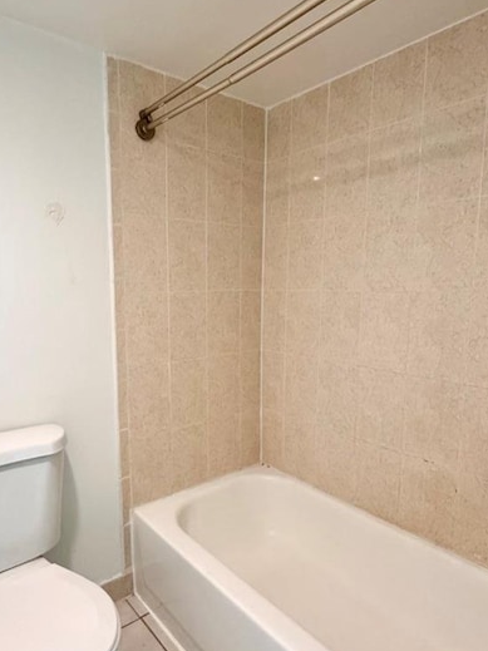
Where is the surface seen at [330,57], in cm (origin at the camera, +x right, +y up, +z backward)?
(30, 94, -160)

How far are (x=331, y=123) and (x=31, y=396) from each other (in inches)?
60.0

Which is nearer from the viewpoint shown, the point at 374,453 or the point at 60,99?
the point at 60,99

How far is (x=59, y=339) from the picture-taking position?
1.49m

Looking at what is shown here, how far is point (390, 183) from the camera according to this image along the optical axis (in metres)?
1.61

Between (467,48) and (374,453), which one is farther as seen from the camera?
(374,453)

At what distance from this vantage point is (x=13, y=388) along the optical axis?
139 centimetres

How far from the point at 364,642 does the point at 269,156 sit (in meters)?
1.95

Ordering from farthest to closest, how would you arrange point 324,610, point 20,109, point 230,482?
point 230,482, point 324,610, point 20,109

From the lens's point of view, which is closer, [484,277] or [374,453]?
[484,277]

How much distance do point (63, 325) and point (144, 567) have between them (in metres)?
1.00

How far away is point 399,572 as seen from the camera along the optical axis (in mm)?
1573

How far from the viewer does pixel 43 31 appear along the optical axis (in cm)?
139

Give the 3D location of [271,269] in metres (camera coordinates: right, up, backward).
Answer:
(0.12, 0.26, -2.06)

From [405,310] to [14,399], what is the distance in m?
1.37

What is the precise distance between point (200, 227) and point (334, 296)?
0.62m

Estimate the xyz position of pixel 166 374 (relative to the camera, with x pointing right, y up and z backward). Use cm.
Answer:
(-33, -21, -177)

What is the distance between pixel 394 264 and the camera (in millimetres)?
1615

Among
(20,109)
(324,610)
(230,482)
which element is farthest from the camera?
(230,482)

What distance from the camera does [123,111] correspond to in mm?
1577

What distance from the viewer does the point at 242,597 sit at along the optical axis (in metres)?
1.24

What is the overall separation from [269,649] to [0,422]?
1.04 metres

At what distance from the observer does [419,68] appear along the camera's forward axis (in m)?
1.51
